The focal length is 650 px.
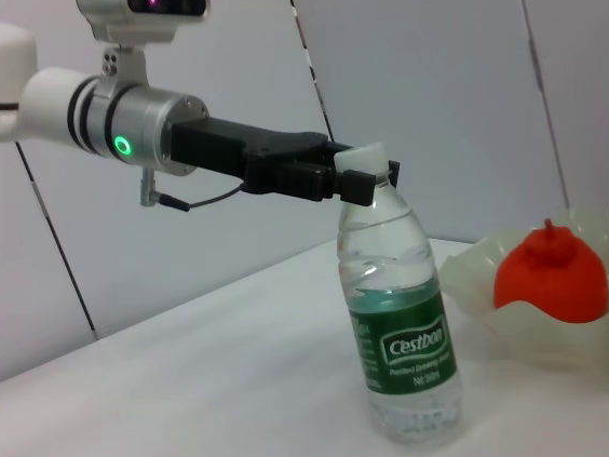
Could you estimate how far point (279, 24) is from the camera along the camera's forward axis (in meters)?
0.896

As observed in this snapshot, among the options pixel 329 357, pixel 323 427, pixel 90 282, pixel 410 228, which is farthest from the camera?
pixel 90 282

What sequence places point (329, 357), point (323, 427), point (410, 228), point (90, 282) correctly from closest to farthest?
1. point (410, 228)
2. point (323, 427)
3. point (329, 357)
4. point (90, 282)

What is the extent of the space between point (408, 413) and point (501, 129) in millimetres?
356

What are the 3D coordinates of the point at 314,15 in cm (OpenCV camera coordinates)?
(1.4, -28.4, 87.1)

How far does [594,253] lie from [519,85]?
191mm

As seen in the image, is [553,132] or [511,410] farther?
[553,132]

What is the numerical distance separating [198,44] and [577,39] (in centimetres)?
47.9

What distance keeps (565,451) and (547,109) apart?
0.337 meters

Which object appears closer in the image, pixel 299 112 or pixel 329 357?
pixel 329 357

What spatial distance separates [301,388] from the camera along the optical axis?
1.751 feet

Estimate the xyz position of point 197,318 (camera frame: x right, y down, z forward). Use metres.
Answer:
(-0.129, 0.108, 0.793)

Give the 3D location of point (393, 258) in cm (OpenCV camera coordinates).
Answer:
(5.2, 1.8, 38.1)

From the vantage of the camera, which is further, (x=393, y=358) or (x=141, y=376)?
(x=141, y=376)

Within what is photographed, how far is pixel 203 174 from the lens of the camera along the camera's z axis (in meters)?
0.866

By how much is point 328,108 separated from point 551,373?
56.7 centimetres

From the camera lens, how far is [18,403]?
69.3 cm

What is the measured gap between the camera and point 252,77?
2.901 feet

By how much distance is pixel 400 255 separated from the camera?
0.381 meters

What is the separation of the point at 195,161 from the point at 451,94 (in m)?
0.378

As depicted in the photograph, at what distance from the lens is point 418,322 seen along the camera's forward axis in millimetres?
387

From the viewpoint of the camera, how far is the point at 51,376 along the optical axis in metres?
0.744

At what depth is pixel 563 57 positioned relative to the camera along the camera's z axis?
0.562 metres
